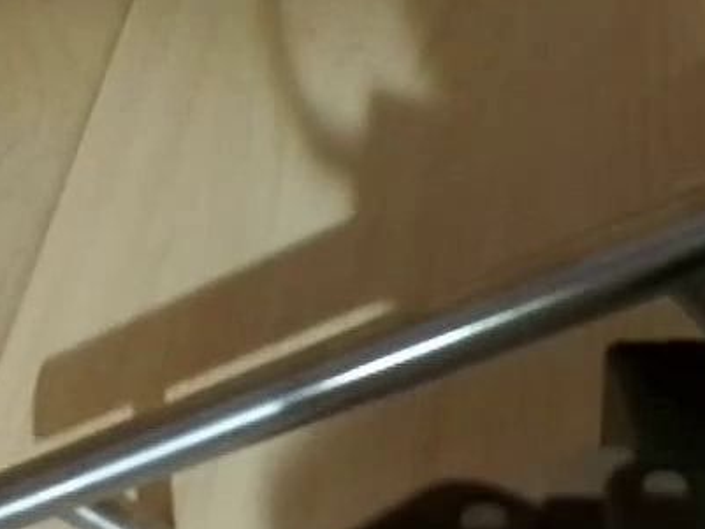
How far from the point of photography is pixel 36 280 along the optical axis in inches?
13.95

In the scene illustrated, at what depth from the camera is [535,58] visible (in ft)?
0.87

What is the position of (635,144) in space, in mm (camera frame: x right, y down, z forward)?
(51, -21, 229)

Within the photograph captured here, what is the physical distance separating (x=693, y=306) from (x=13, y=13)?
0.924 feet

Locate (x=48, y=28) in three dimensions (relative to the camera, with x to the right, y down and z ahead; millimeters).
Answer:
(-93, -72, 403)

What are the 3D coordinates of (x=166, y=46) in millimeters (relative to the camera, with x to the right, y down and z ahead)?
(-56, -66, 395)

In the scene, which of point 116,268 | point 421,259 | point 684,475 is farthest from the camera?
point 116,268

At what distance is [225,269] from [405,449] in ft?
0.29

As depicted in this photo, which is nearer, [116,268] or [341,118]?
[341,118]

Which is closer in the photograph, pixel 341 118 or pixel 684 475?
pixel 684 475

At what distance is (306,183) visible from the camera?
0.29m

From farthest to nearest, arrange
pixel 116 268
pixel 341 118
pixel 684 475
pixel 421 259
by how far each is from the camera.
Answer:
pixel 116 268, pixel 341 118, pixel 421 259, pixel 684 475

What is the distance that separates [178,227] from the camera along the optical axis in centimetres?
32.1

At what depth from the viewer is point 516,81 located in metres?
0.27

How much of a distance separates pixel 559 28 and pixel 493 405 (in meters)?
0.09

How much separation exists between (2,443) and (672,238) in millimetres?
202

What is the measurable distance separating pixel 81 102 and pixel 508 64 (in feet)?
0.57

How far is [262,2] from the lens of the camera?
1.211ft

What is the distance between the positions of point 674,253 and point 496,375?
0.200 feet

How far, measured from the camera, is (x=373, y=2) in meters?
0.33

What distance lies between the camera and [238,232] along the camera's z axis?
0.30 m

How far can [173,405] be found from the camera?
0.21m
